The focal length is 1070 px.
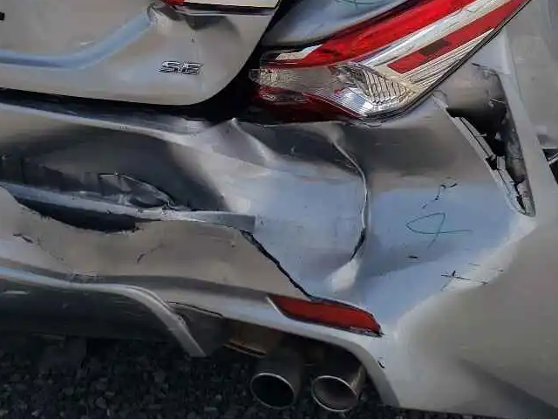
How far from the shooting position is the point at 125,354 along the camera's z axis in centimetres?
241

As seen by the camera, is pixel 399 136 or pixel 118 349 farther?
pixel 118 349

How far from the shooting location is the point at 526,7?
2.06 m

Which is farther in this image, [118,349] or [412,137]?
[118,349]

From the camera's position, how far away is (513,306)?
1.96 meters

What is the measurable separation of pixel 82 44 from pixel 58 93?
4.0 inches

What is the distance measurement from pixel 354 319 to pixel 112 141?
0.52 meters

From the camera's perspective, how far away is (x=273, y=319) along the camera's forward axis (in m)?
1.90

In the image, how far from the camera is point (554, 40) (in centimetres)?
232

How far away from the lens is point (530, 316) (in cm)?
198

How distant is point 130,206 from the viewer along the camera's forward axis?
1893 millimetres

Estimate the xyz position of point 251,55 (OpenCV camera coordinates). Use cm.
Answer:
(-5, -27, 185)

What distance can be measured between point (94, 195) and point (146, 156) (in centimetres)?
12

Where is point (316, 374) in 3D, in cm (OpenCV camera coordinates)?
(7, 29, 199)

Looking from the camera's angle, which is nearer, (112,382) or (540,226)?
(540,226)

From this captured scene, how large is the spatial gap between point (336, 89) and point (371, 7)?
152 millimetres

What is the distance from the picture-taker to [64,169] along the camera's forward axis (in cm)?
194

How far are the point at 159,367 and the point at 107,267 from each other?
2.62 feet

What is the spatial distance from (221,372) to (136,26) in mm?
1080

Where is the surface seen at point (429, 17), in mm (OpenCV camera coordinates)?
(258, -331, 1844)

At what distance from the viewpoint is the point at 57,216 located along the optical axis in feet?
6.29
